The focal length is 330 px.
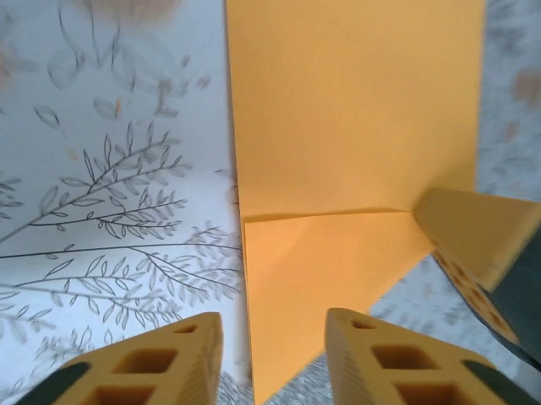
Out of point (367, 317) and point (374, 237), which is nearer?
point (367, 317)

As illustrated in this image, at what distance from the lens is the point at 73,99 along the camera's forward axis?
0.317ft

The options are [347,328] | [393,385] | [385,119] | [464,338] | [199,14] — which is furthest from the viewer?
[464,338]

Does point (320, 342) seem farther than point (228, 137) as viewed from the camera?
Yes

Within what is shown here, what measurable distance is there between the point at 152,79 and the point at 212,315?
7.7 cm

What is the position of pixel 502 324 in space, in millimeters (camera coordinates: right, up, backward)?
(85, -44, -119)

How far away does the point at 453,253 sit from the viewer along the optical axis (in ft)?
0.41

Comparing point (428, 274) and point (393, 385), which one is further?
point (428, 274)

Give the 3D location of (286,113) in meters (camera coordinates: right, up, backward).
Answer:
(0.008, 0.037, -0.140)

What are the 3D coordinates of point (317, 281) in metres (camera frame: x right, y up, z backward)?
(0.026, -0.041, -0.171)

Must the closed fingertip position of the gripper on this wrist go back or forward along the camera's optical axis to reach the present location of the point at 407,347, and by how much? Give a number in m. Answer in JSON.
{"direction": "back", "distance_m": 0.023}

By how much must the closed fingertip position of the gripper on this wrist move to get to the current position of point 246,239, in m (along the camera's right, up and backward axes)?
(-0.011, 0.019, -0.050)

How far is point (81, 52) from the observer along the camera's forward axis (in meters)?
0.10

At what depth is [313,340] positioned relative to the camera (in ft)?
0.59

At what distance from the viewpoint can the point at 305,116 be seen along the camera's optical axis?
14.5 cm

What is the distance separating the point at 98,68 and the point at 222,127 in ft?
0.15

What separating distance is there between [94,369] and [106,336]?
0.06 m

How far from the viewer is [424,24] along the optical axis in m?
0.18

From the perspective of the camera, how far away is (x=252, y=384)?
16.8cm

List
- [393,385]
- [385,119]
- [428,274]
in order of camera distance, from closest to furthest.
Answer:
[393,385]
[385,119]
[428,274]

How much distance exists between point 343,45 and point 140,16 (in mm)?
87

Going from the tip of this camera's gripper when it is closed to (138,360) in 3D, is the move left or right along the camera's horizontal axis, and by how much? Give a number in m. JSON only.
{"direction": "left", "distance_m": 0.030}

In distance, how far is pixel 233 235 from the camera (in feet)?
0.46

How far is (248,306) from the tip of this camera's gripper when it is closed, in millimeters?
62

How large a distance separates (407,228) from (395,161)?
46 millimetres

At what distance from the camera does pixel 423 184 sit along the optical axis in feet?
0.66
